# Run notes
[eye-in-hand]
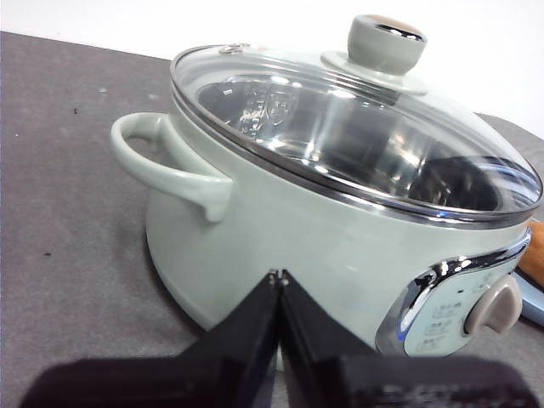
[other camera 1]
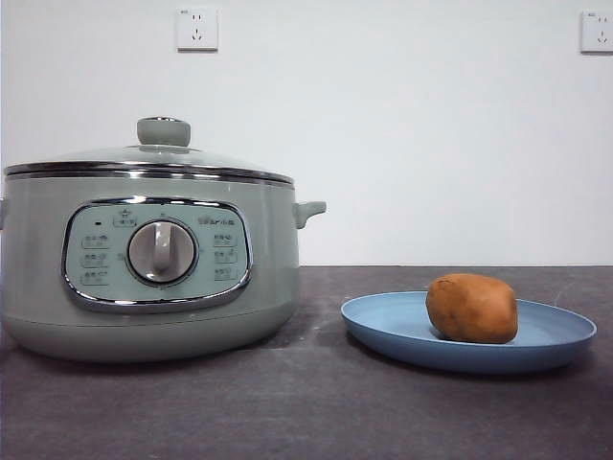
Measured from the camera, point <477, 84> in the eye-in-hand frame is 94.5 cm away.
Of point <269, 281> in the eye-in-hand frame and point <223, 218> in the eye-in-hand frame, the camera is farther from point <223, 218> in the eye-in-hand frame.
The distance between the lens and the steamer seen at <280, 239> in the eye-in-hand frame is 18.4 cm.
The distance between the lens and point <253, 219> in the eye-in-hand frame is 18.6 cm.
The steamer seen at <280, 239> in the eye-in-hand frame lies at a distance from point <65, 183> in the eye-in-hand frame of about 24.1 cm.
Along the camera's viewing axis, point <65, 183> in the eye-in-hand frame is 33.5 cm out.
